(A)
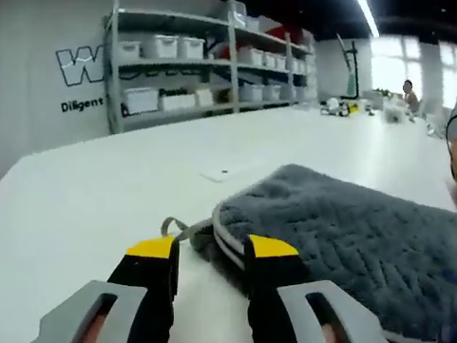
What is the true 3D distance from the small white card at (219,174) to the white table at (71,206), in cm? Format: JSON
{"result_cm": 24.1}
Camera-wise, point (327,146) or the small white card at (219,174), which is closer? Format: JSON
{"result": "small white card at (219,174)"}
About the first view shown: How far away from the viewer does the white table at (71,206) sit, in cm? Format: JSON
{"result_cm": 22.2}
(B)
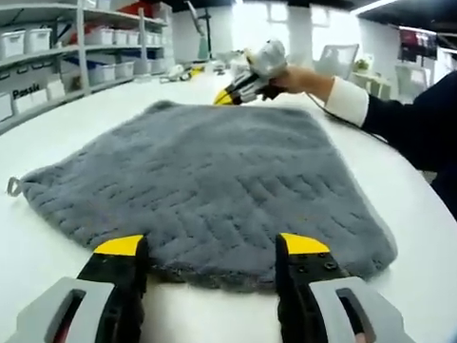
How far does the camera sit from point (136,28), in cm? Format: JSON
{"result_cm": 294.8}
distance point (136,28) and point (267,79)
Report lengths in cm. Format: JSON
{"result_cm": 413.7}
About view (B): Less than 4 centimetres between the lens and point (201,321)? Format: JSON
{"result": false}
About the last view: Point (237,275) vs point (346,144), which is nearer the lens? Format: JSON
{"result": "point (237,275)"}
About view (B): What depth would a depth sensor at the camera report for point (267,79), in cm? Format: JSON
{"result_cm": 37.1}
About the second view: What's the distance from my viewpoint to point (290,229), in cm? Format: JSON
{"result_cm": 12.7}
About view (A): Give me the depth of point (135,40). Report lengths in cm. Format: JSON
{"result_cm": 190.3}
